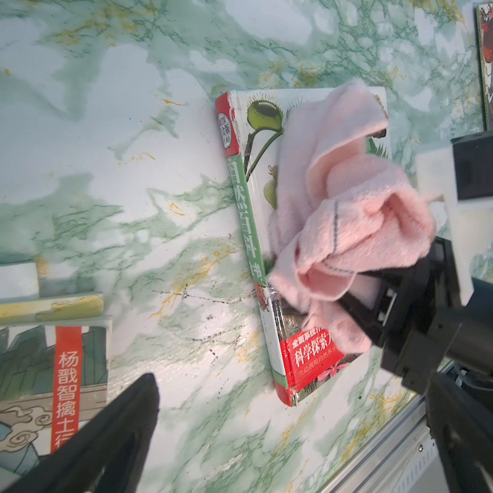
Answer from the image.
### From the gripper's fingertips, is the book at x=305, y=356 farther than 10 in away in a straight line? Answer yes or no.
No.

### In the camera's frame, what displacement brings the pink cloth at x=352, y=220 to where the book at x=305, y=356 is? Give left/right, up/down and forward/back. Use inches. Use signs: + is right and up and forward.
(-1, -4, +3)

